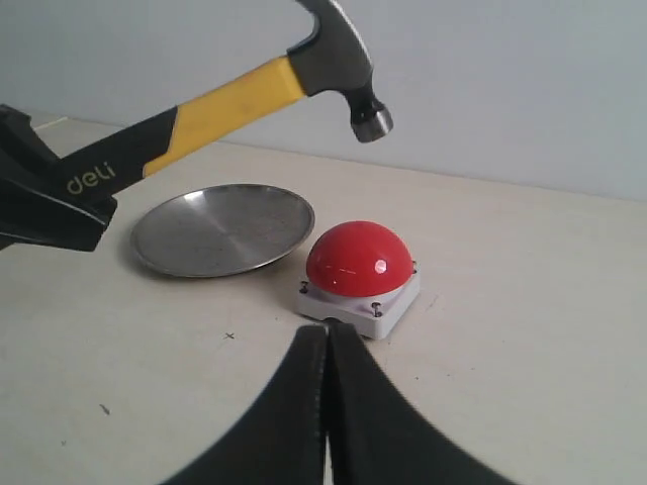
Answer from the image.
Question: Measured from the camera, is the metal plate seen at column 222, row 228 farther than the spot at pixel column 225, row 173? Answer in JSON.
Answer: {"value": false}

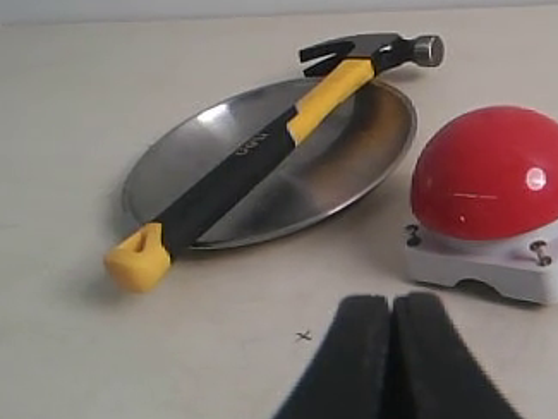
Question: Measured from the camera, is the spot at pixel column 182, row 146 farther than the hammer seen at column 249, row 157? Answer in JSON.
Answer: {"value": true}

